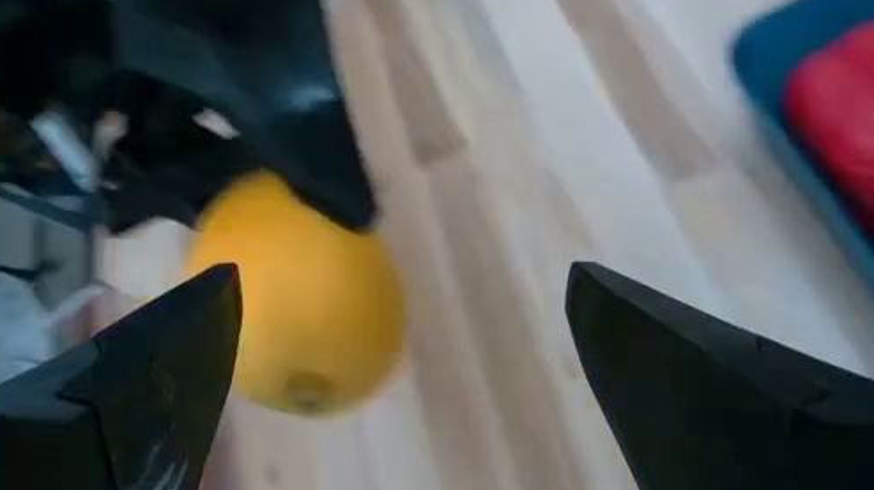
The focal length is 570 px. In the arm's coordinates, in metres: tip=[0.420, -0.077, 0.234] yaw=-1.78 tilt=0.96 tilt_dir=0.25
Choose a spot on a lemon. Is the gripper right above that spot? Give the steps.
Lemon: pixel (294, 292)
Where the gripper would land: (624, 409)
Offset right in the image ≈ -0.029 m
Offset up in the image ≈ 0.005 m
Image right, in the arm's axes = (cos(yaw), sin(yaw)) = (cos(-1.78), sin(-1.78)) = (-0.208, -0.978)
Image up, in the arm's axes = (-sin(yaw), cos(yaw)) = (0.978, -0.208)
Move = offset right · image right + offset up · image up = -0.029 · (-0.208, -0.978) + 0.005 · (0.978, -0.208) = (0.011, 0.027) m
New position = tip + move = (0.420, -0.077) + (0.011, 0.027) = (0.431, -0.050) m
Length of the move = √(0.011² + 0.027²) = 0.029 m
Lined up (within 0.02 m)? 0.029 ≥ 0.02, so no
